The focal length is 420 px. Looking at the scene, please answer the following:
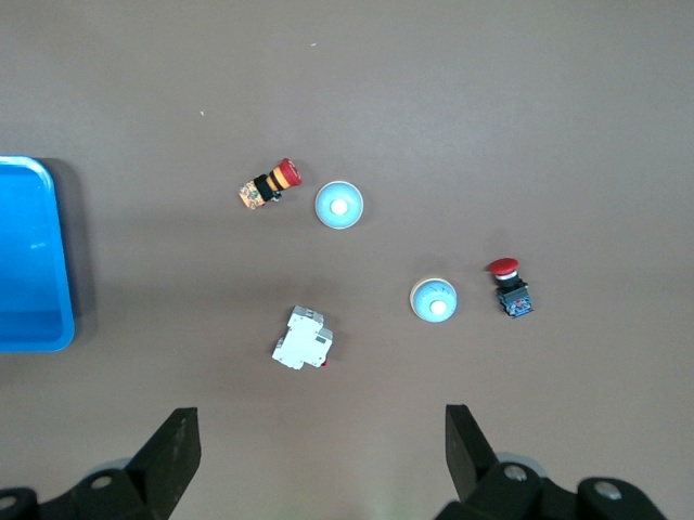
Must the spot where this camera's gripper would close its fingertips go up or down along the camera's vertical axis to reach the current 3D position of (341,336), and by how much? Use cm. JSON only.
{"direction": "down", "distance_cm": 4.9}

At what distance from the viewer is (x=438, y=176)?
563 millimetres

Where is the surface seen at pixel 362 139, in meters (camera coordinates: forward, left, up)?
(0.551, -0.017, 0.161)

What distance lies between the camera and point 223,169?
1.825 feet

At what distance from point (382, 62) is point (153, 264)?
1.347ft

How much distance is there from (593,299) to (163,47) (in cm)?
67.7

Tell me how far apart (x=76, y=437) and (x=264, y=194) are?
483mm

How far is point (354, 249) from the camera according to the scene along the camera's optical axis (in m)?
0.584

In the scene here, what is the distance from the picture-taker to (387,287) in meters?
0.596

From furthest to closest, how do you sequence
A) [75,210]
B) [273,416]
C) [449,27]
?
[273,416] → [75,210] → [449,27]

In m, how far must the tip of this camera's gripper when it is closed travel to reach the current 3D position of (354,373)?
0.473

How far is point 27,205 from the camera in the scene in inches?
21.94

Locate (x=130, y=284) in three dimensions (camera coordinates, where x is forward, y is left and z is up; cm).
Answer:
(58.9, 30.9, -3.2)

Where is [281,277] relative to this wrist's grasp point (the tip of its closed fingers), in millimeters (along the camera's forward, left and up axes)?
(426, 85, 37)

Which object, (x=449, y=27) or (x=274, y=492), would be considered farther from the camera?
(x=274, y=492)

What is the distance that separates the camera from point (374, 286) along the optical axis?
59.6 cm

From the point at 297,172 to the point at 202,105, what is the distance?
0.150 metres

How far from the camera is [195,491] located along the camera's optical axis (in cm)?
66.3

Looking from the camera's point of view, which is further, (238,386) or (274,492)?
(274,492)

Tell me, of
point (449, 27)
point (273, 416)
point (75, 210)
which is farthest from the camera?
point (273, 416)

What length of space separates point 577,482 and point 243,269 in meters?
0.627

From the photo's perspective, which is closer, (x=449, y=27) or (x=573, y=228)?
(x=449, y=27)

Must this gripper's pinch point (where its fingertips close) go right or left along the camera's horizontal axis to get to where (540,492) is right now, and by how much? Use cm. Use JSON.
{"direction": "right", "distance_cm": 5.6}

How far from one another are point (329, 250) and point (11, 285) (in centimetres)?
44.7

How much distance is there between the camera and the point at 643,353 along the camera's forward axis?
0.623 metres

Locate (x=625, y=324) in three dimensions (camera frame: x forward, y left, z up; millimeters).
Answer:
(613, -406, -93)

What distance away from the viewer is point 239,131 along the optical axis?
546mm
